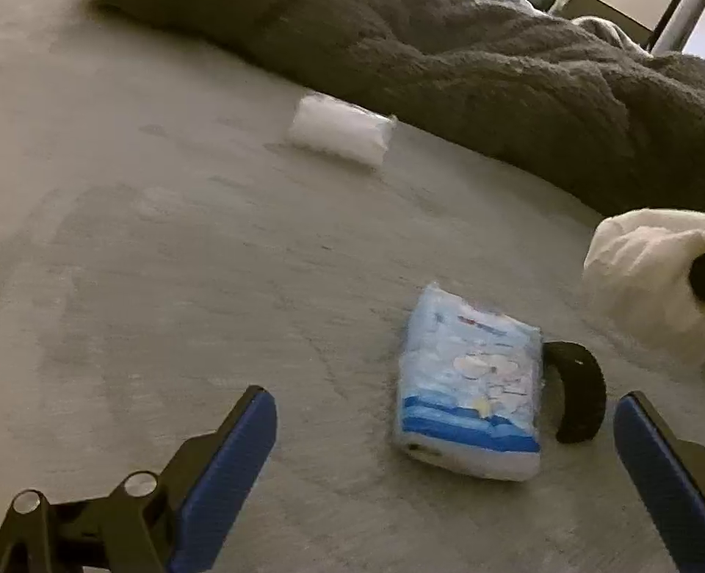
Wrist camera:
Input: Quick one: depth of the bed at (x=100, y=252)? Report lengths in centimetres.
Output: 17.5 cm
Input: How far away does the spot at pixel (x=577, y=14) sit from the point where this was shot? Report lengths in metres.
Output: 1.594 m
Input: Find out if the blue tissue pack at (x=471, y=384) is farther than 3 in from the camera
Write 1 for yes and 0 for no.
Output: 1
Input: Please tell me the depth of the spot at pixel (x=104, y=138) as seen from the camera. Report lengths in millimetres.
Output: 229 mm
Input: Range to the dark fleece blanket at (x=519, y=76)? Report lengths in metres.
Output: 0.290 m
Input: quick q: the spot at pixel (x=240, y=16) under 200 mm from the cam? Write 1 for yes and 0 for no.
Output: 0
